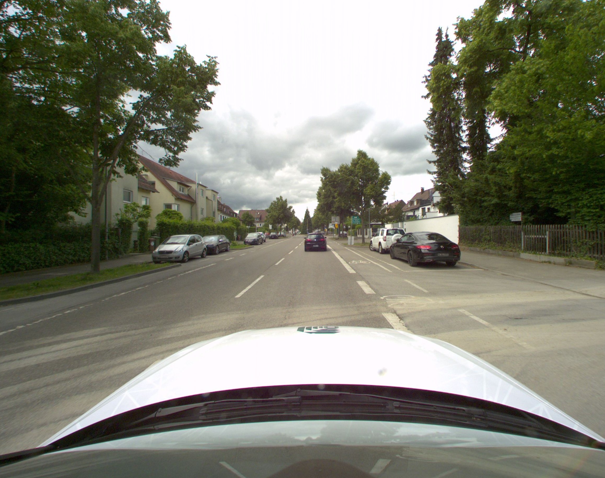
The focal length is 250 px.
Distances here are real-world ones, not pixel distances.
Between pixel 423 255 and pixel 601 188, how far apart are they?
5.63 m

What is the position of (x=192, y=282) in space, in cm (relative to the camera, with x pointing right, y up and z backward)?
(-349, -137, -839)

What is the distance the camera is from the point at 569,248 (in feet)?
28.0

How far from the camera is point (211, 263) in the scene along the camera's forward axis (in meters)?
13.6

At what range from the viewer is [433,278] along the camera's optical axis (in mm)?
7661

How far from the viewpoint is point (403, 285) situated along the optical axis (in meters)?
6.96

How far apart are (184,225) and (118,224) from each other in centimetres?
786

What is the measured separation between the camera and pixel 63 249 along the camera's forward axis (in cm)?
1249

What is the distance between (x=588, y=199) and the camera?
24.8ft

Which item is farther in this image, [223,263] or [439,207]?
[439,207]

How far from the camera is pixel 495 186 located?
428 inches

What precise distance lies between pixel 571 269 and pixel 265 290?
9.59m

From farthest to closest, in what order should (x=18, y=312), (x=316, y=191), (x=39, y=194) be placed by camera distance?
(x=316, y=191), (x=39, y=194), (x=18, y=312)

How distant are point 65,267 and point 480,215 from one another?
20546mm

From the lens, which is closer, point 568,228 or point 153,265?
point 568,228

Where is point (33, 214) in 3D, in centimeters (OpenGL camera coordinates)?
(-1409, 129, -1404)

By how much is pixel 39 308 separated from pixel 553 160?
49.7 feet

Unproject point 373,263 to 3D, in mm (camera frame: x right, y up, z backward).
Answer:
(3222, -1089, -11340)

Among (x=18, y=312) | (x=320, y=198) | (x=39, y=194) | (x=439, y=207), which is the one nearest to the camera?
(x=18, y=312)

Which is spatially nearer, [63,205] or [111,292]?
[111,292]

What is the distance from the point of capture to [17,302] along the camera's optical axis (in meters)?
6.42

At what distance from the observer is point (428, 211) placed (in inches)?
1760

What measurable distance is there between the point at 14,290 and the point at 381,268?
11336 millimetres
